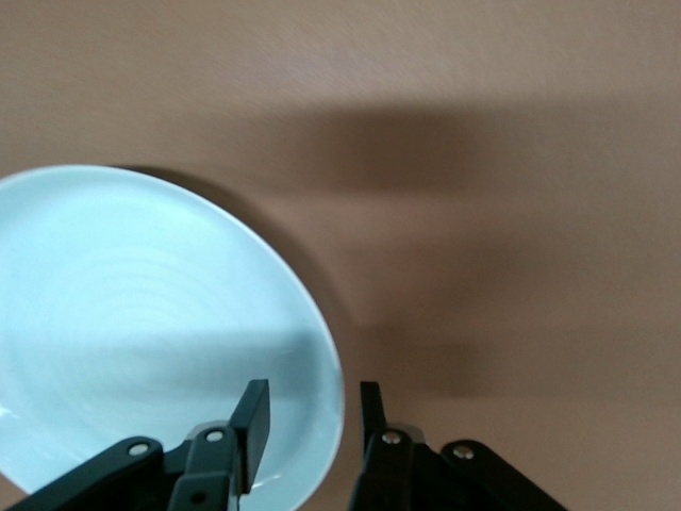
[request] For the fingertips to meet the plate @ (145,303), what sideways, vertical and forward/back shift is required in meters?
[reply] 0.074 left, 0.038 up and 0.017 forward
